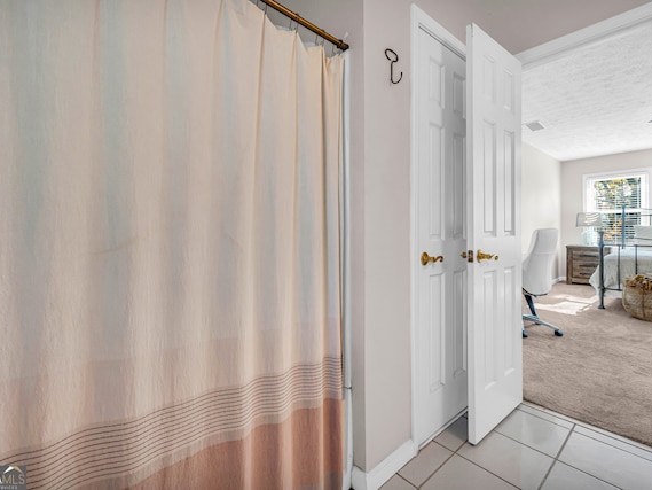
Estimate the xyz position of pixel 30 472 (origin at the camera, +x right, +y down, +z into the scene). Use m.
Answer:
(-0.69, 0.53, 0.70)

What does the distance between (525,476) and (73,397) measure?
176 cm

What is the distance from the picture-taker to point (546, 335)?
3.16 m

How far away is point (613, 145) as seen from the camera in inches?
220

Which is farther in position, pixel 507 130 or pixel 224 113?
pixel 507 130

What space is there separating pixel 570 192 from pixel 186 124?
806 centimetres

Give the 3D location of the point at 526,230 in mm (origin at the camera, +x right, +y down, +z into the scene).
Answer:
(3563, -267, 5612)

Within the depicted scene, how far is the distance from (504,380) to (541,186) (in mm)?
5637

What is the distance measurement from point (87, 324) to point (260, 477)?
789 millimetres

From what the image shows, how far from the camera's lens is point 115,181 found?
0.81 metres

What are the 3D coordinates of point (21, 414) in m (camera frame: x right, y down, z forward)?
(-0.70, 0.39, 0.69)

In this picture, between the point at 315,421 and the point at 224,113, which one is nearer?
the point at 224,113

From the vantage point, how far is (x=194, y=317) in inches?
37.1

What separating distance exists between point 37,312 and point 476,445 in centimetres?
190

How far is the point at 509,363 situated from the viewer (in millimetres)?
1878

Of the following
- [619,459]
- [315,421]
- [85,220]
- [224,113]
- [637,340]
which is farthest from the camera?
[637,340]

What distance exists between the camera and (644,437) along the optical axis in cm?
163

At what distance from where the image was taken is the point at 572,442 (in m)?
1.62

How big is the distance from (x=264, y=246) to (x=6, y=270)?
0.65 meters

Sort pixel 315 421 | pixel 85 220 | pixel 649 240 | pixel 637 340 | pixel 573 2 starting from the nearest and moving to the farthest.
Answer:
pixel 85 220
pixel 315 421
pixel 573 2
pixel 637 340
pixel 649 240

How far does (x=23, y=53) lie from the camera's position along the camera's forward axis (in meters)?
0.69

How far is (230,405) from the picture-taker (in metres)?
1.00

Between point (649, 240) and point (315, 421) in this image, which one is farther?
point (649, 240)
